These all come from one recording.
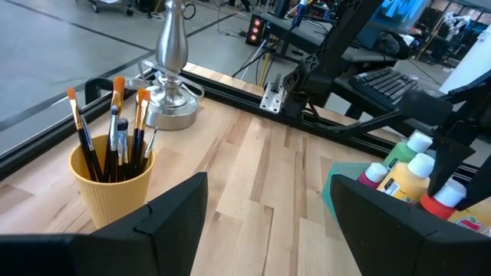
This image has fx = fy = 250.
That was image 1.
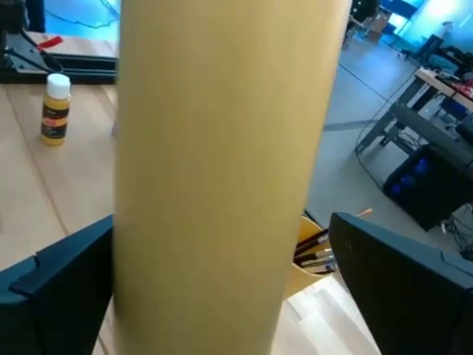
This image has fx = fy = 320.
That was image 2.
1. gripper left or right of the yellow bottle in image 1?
left
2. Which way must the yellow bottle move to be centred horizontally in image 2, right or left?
right
